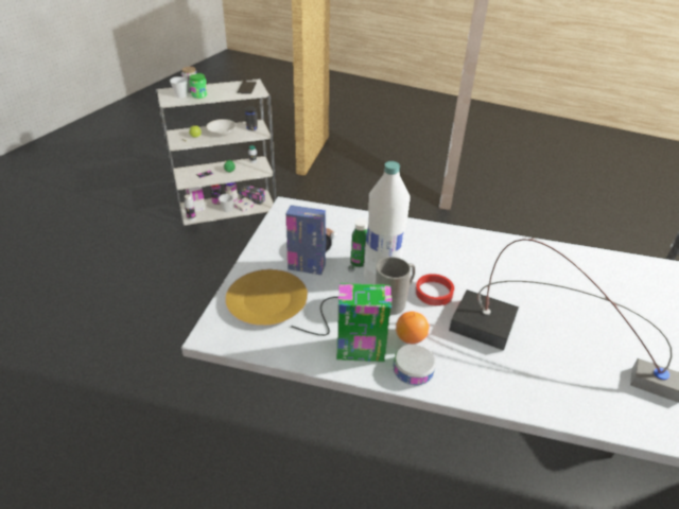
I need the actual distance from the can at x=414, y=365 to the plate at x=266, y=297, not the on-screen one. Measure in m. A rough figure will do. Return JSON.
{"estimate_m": 0.4}

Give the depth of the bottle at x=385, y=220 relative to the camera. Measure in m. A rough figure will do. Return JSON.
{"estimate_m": 1.2}

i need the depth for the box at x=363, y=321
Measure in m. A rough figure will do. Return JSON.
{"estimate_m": 1.0}

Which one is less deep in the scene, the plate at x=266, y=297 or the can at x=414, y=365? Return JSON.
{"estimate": "can"}

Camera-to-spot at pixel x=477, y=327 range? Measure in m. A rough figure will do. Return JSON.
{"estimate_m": 1.2}

